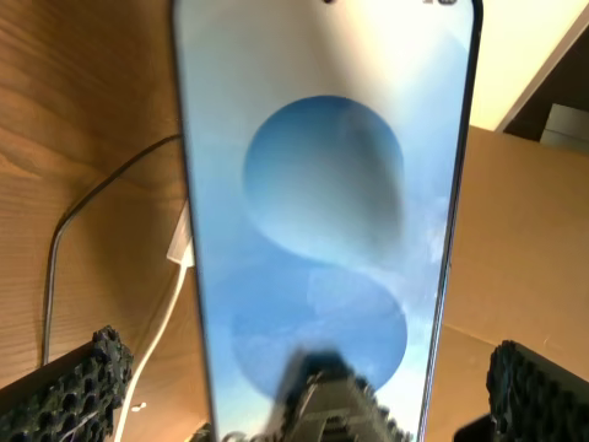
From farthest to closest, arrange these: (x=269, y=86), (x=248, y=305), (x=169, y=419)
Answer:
(x=169, y=419)
(x=248, y=305)
(x=269, y=86)

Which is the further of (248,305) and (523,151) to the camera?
(523,151)

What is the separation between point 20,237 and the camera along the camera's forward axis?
30.4 centimetres

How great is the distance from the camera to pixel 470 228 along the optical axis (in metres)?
0.787

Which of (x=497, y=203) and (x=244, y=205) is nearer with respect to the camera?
(x=244, y=205)

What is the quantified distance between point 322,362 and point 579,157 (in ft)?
2.718

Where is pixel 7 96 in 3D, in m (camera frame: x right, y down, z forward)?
(-0.184, -0.080, 0.261)

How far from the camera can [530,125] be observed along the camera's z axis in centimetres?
80.2

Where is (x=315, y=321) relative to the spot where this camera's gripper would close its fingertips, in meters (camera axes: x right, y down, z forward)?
(0.004, -0.003, 0.029)

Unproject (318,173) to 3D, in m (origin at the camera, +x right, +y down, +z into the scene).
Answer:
(0.007, -0.013, 0.108)

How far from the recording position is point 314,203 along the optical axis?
111 millimetres

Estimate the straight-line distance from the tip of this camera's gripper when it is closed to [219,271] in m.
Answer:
0.038

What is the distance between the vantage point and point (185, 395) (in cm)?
71.4

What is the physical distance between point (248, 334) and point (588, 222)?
2.693ft

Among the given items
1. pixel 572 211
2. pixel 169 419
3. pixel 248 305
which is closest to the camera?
pixel 248 305

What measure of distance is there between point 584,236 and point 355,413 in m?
0.789

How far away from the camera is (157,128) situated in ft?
1.331

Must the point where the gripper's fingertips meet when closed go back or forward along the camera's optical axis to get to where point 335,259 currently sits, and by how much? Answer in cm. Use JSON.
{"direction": "forward", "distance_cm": 2.1}

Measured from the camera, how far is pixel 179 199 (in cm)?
48.7

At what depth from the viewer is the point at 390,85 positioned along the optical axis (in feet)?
0.331

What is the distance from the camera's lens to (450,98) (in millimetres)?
103

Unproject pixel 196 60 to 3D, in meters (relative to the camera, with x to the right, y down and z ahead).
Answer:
(-0.024, -0.039, 0.098)

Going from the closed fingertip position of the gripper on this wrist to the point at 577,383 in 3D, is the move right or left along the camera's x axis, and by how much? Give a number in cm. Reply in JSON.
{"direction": "right", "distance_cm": 4.8}

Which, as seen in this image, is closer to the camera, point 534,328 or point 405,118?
point 405,118

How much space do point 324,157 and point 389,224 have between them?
0.089 feet

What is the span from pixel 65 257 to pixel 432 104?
34.8 centimetres
